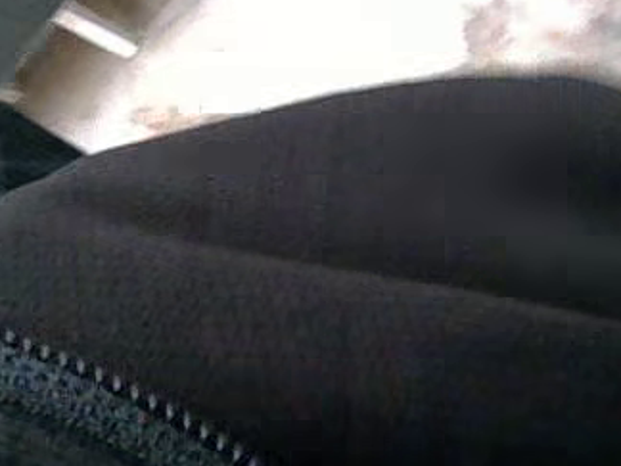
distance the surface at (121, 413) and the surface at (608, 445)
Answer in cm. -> Around 5.0 centimetres, point to point.
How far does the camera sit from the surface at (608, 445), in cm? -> I'd estimate 8.1 centimetres.
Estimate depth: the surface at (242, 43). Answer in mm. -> About 1132 millimetres.
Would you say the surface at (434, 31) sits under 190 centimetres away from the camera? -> Yep.
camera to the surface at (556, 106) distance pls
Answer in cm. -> Roughly 11.4 centimetres.
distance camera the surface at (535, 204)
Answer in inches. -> Looks like 4.1 inches.
